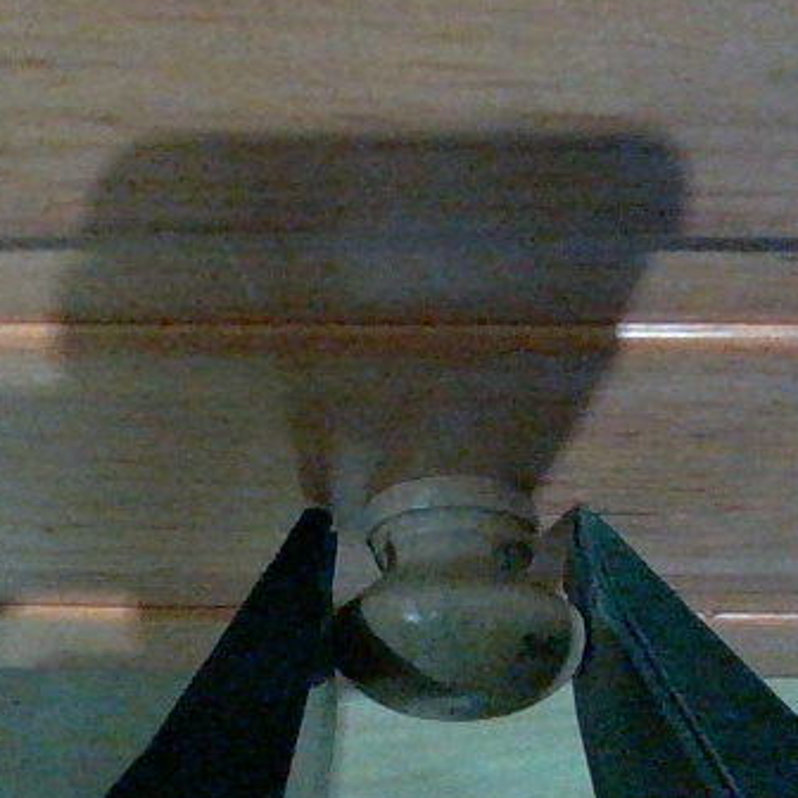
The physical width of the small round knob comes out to 2 cm.
